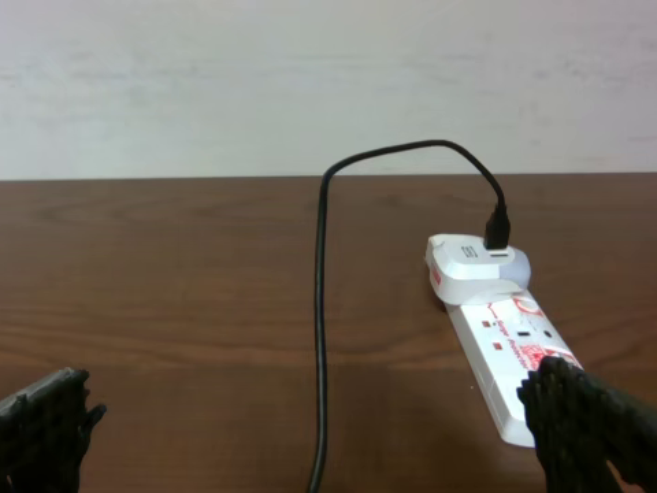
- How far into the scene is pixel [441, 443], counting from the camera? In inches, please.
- It's 10.8 inches away.
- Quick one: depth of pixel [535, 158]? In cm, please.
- Pixel [535, 158] sits about 62.9 centimeters away.
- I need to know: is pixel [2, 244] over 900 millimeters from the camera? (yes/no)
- no
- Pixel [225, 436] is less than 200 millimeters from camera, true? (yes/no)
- no
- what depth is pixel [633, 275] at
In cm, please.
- Pixel [633, 275] sits about 42.5 centimeters away.
